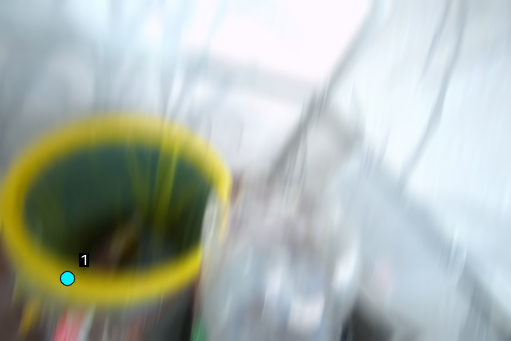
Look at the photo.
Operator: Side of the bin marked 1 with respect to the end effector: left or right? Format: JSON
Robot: {"result": "left"}
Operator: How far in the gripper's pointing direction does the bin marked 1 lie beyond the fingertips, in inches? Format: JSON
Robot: {"result_in": 3.4}
